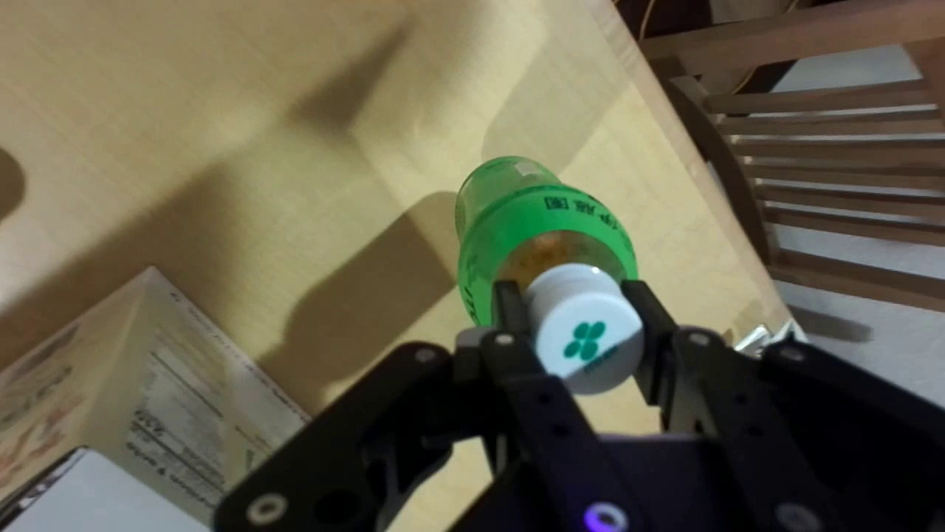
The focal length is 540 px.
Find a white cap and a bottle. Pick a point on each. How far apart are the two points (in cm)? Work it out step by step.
White cap: at (585, 318), depth ≈ 14.6 cm
Bottle: at (543, 237), depth ≈ 17.9 cm
Gap across the image ≈ 2.5 cm
Depth gap = 17.9 − 14.6 = 3.3 cm
Total distance = √(gap across the image² + depth gap²) = √(2.5² + 3.3²) = 4.1 cm
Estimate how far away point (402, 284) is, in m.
0.401
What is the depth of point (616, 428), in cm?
53.4
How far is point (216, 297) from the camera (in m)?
0.353
